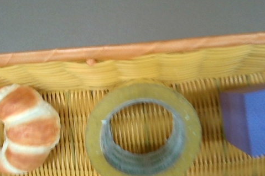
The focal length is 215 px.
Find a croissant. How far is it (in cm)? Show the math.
Location: (22, 128)
Edges: (19, 84), (28, 171)
Span in the image = √((28 - 19)² + (171 - 84)²) = 87 px
True span ≈ 9.4 cm
Depth = focal length × true span / span in the image = 215 × 9.4 / 87 = 23.2 cm
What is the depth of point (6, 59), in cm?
18.7
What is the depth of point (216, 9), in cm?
24.4
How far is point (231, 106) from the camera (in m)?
0.222
